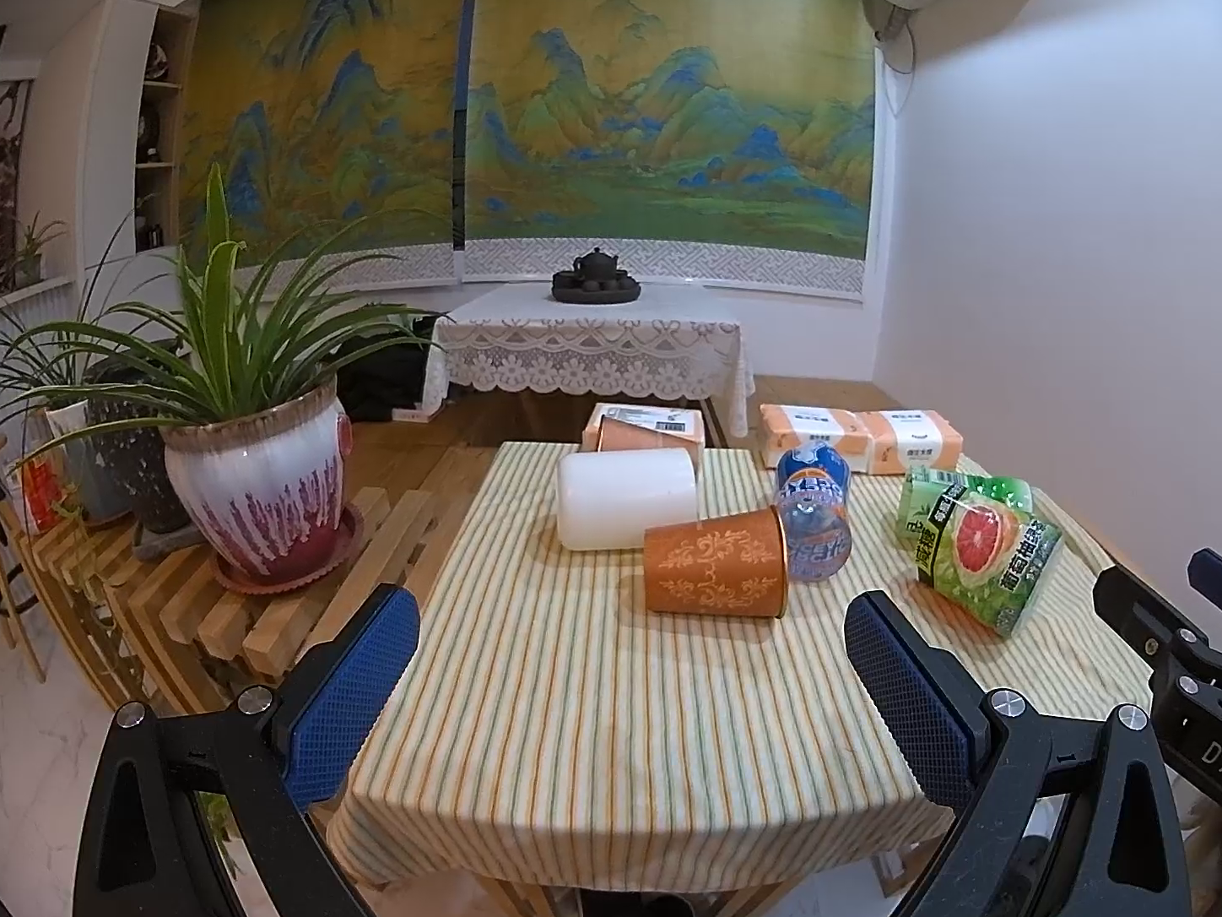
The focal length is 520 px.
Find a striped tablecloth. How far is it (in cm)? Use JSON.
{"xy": [631, 705], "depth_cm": 25.8}
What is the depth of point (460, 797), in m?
0.193
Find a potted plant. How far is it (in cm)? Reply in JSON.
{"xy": [260, 502], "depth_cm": 28.6}
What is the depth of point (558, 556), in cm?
38.2
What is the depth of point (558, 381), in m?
1.209
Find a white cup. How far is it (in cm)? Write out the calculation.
Position in the image: (627, 498)
Endpoints: (558, 502), (696, 496)
Span in the image = √((696 - 558)² + (502 - 496)²) = 138 px
True span ≈ 9.5 cm
Distance from the camera = focal length · true span / span in the image = 520 · 9.5 / 138 = 35.8 cm
